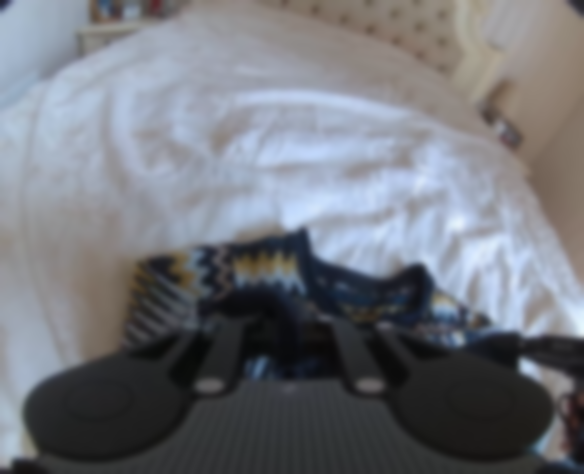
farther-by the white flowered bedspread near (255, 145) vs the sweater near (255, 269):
9.3 cm
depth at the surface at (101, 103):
31.9 cm
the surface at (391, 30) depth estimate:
104.4 cm
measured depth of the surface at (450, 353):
6.9 cm
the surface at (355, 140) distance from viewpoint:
45.1 cm
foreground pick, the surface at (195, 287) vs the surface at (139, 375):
the surface at (139, 375)
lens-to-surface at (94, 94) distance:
32.4 cm
